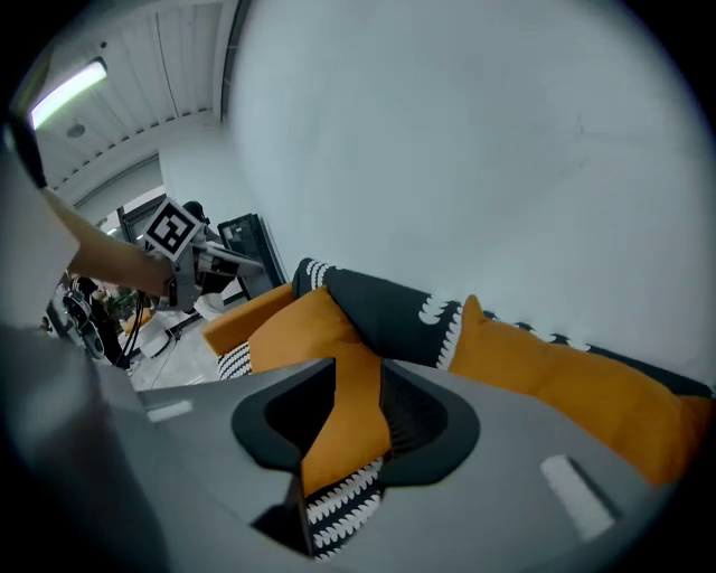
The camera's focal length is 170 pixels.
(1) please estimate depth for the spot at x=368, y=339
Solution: 18.5 inches
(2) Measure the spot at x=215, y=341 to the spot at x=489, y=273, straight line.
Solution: 41.7 inches
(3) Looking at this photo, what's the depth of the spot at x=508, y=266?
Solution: 8.5 inches
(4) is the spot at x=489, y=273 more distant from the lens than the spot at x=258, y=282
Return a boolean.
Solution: false
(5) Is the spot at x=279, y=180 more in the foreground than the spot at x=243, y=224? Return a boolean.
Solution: true
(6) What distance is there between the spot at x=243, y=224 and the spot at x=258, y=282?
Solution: 22.5 inches
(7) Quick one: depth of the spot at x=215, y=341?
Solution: 26.1 inches
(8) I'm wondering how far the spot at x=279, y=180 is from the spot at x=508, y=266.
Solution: 39.2 inches
